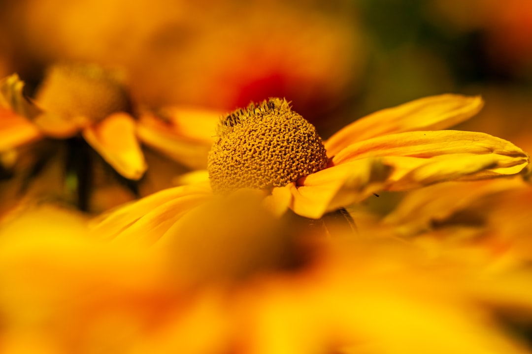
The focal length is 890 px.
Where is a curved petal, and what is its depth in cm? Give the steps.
Location: (431, 146)
Edges: (333, 158), (523, 151)
Size in pixels = sqrt((523 - 333)**2 + (158 - 151)**2) = 190 px
True size ~ 3.0 cm
Distance from the camera = focal length * true size / size in pixels = 890 * 3.0 / 190 = 14.1 cm
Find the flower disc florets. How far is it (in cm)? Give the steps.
Location: (264, 148)
Edges: (209, 161), (318, 136)
Size in pixels = sqrt((318 - 209)**2 + (161 - 136)**2) = 112 px
True size ~ 1.9 cm
Distance from the camera = focal length * true size / size in pixels = 890 * 1.9 / 112 = 15.1 cm
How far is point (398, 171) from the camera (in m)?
0.131
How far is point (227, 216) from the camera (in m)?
0.128
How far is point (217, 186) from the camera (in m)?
0.149
